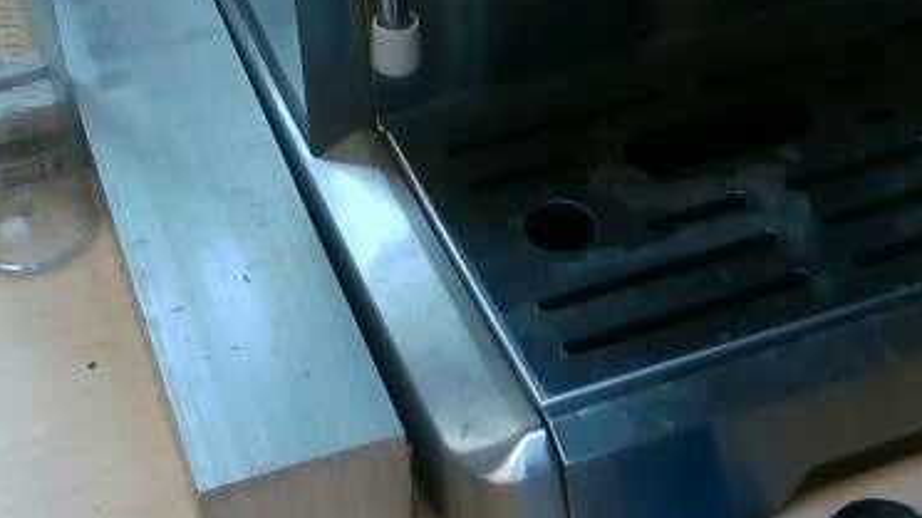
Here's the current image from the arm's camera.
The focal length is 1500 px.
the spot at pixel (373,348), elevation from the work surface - 4cm
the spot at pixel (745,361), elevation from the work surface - 5cm
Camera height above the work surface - 33cm
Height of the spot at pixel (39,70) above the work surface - 7cm
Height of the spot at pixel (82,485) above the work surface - 0cm
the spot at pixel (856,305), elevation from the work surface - 6cm
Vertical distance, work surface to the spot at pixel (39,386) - 0cm
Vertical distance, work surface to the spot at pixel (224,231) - 5cm
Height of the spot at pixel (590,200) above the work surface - 6cm
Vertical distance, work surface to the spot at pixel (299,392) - 5cm
